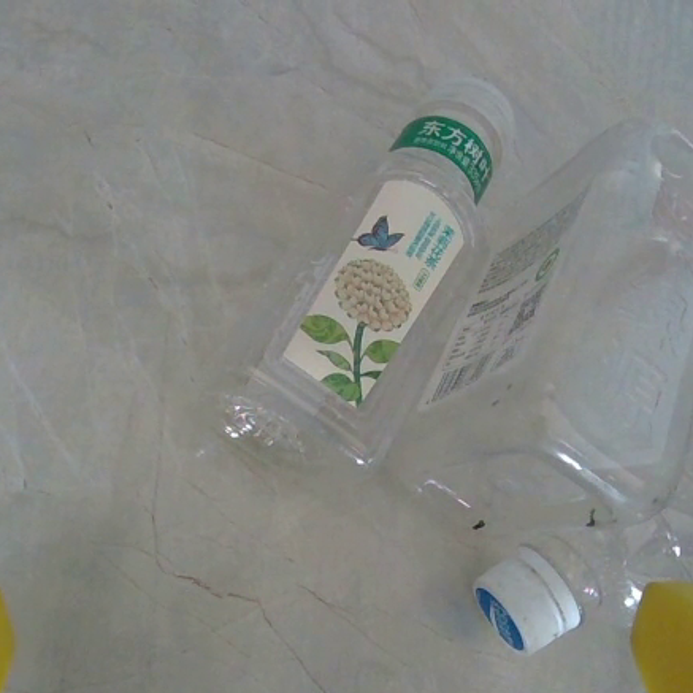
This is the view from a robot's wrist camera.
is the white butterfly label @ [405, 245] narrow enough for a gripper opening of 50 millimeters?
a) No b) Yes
b)
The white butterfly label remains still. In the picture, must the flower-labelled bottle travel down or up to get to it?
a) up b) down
a)
